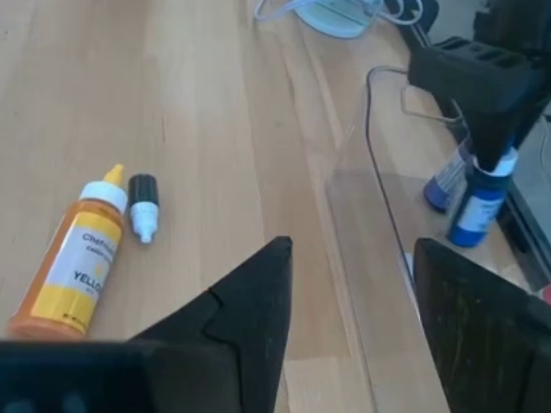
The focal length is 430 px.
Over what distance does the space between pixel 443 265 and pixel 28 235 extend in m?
0.264

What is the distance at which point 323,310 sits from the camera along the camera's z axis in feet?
0.988

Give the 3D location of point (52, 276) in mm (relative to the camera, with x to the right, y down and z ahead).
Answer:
(-114, 36, 233)

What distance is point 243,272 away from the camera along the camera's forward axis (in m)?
0.086

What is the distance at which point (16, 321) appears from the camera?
0.719ft

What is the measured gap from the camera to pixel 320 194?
0.366 metres

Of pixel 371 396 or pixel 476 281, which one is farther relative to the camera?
pixel 371 396

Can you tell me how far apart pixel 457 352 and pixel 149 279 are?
230mm

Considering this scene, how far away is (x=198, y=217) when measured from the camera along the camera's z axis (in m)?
0.319

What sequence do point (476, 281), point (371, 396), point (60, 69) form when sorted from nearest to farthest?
point (476, 281) < point (371, 396) < point (60, 69)

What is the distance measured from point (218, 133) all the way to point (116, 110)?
3.23 inches

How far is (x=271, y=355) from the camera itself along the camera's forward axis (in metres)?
0.081

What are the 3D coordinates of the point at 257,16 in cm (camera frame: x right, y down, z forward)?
(-2.1, -22.2, 50.3)

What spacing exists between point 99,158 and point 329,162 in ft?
0.623

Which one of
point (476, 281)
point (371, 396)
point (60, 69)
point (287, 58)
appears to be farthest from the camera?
point (287, 58)

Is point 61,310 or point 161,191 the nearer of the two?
point 61,310

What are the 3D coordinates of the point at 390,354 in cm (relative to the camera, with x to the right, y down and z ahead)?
(8.0, 10.2, 29.5)

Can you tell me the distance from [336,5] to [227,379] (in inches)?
21.15

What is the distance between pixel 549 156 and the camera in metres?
2.233

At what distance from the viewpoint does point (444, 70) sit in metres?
0.221

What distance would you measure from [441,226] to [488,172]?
88mm

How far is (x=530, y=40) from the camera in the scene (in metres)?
0.224
